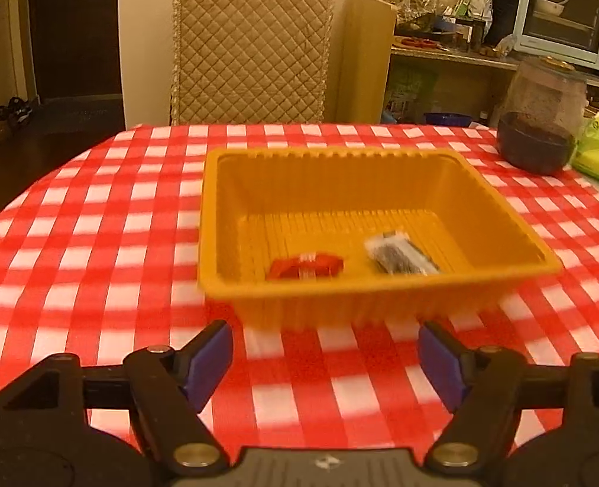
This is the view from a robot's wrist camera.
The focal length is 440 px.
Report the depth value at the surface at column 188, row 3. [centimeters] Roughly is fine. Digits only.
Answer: 100
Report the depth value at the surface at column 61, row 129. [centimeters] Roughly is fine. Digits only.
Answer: 241
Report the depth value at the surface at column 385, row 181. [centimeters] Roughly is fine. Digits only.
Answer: 46
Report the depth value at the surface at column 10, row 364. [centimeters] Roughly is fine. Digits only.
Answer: 28
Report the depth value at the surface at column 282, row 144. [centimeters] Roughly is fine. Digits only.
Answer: 60
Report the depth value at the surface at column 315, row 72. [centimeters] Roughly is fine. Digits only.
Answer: 116
